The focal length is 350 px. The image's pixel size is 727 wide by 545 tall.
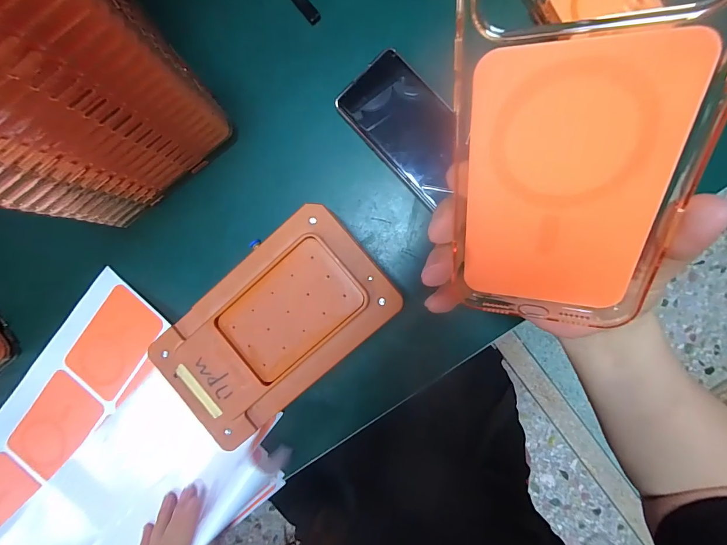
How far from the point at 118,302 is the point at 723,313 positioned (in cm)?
144.5

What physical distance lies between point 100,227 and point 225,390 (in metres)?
0.215

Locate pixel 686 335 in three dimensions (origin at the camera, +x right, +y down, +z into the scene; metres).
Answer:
(0.947, 0.186, 1.019)

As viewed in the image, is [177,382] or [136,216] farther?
[136,216]

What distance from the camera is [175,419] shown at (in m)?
0.369

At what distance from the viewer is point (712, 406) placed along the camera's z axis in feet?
0.791

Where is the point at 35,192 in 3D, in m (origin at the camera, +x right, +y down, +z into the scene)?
(-0.238, -0.058, 0.252)

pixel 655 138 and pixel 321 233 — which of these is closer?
pixel 655 138

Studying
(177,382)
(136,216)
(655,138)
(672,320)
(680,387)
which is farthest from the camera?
(672,320)

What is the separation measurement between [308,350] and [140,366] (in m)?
0.205

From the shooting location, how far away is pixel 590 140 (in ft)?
0.423

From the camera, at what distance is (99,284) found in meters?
0.374

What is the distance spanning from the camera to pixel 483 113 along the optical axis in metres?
0.136

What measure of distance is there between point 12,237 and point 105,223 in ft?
0.364

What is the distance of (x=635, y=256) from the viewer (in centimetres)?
14.6

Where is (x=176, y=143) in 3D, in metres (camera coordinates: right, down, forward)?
(-0.158, -0.109, 0.295)

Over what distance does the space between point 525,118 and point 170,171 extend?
1.030ft

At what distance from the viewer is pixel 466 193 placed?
158 mm

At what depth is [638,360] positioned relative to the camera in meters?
0.225

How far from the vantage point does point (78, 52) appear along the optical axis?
19.1 centimetres

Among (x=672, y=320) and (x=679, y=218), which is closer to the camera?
(x=679, y=218)

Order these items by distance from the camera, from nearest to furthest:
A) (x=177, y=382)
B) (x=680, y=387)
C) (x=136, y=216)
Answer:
1. (x=680, y=387)
2. (x=177, y=382)
3. (x=136, y=216)

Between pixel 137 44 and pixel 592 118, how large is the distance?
0.250 metres
